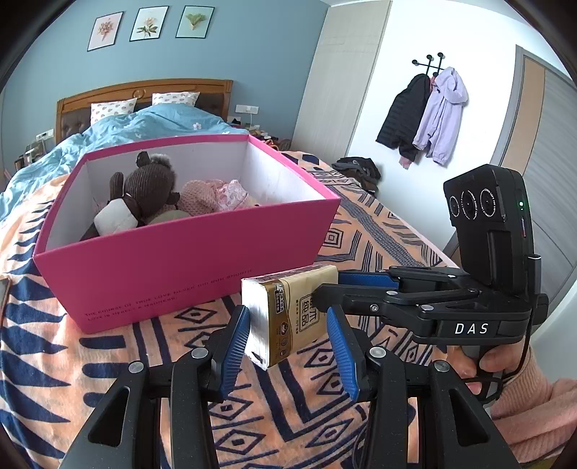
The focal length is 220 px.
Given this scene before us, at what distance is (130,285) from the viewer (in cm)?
14.6

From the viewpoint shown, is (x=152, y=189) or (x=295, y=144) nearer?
(x=152, y=189)

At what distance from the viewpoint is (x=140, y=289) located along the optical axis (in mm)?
155

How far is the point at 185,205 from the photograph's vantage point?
25.2 centimetres

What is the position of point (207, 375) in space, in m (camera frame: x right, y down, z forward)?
(-0.030, 0.045, 0.069)

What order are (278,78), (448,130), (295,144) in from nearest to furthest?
(448,130) → (278,78) → (295,144)

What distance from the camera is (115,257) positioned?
123mm

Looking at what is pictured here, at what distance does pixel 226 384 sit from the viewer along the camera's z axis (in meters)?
0.070

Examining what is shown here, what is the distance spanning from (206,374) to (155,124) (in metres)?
1.704

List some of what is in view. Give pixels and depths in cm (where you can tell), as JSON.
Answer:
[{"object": "brown plush bear", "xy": [148, 188], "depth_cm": 19.1}, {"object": "orange-and-navy patterned blanket", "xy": [108, 346]}, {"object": "gold-wrapped tissue pack", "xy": [289, 318], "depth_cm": 12.4}, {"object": "open pink box", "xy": [188, 267], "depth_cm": 17.3}]

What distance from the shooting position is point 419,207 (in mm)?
1400

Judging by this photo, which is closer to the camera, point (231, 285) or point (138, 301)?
point (138, 301)

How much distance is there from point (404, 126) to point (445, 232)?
2.591 feet

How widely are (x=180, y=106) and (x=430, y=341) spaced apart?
193.3 centimetres

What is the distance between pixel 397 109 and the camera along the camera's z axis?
4.113ft

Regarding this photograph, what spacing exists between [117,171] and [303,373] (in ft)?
1.246

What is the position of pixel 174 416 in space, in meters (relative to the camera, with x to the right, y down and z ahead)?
(-0.034, 0.047, 0.045)

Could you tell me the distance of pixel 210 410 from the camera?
0.457ft
